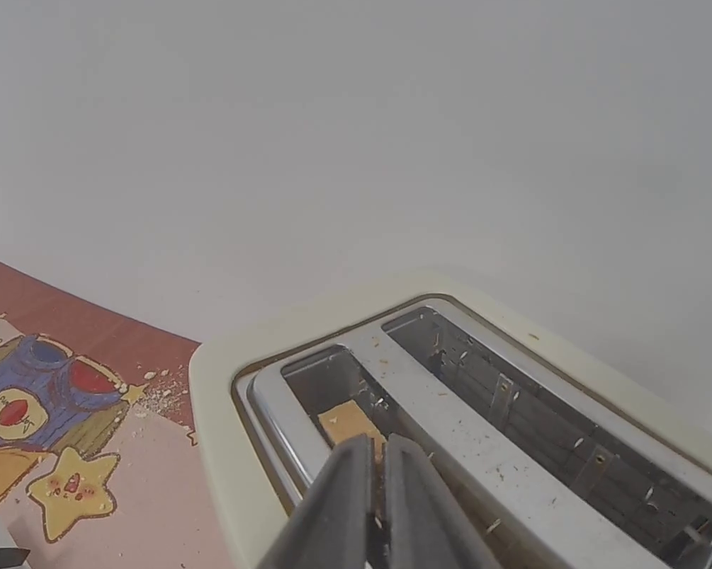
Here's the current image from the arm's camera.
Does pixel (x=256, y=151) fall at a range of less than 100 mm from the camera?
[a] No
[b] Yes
a

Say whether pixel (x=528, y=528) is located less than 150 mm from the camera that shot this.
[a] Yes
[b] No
a

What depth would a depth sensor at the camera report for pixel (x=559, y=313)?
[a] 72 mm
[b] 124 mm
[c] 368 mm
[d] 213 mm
d

